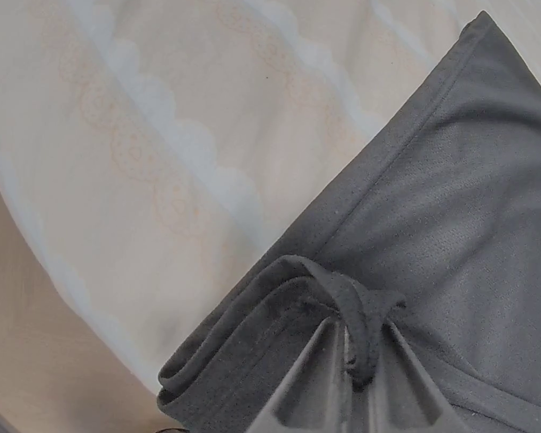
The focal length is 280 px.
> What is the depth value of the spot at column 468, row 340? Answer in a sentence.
The spot at column 468, row 340 is at a depth of 11.1 cm.
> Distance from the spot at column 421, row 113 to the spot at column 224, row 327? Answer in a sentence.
The actual distance between the spot at column 224, row 327 and the spot at column 421, row 113 is close to 13.7 cm.
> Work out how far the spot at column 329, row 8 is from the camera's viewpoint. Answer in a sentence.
The picture puts the spot at column 329, row 8 at a depth of 13.5 cm.
